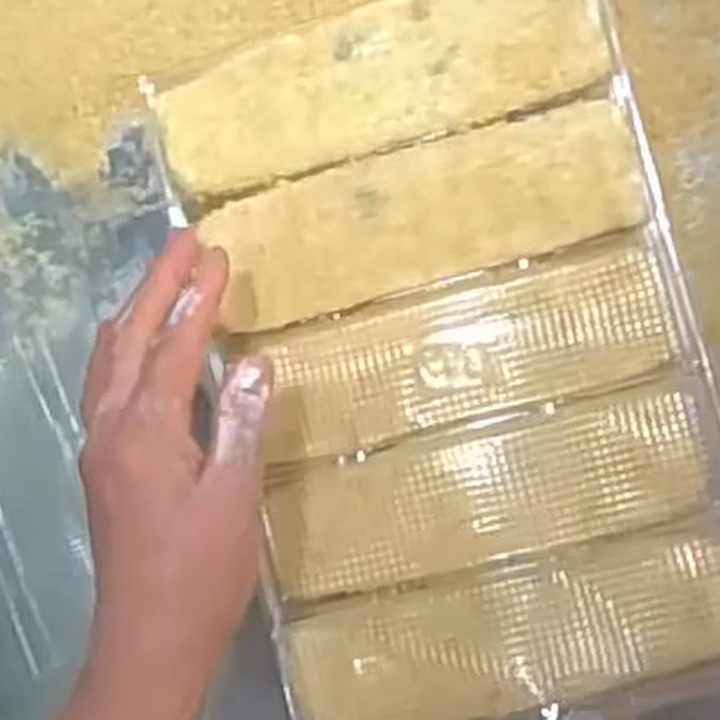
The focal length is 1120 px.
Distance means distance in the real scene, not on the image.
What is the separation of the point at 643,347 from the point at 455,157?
111mm

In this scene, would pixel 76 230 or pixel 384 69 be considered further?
pixel 76 230

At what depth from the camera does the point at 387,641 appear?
47.2 cm

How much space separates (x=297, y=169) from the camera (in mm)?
480

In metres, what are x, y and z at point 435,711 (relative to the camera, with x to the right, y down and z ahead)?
(0.032, 0.148, 0.466)

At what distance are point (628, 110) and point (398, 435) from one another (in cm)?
16.5

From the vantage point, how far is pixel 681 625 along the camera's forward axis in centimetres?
45.5

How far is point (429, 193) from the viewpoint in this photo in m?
0.47

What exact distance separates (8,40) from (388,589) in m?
0.40

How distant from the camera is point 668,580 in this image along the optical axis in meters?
0.46

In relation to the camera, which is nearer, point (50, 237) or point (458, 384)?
point (458, 384)

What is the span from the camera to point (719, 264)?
1.967 feet

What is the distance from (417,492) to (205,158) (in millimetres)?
171

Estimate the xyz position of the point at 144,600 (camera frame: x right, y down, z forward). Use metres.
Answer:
(-0.075, 0.084, 0.387)

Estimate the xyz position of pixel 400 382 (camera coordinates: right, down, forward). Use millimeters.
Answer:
(17, 10, 478)

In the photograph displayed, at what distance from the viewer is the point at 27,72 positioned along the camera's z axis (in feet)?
2.12

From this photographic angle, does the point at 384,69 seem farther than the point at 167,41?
No

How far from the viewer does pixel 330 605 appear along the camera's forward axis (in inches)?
18.91

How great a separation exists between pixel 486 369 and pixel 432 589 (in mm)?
96

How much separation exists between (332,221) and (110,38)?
0.24 meters

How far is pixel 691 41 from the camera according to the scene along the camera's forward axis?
1.978ft
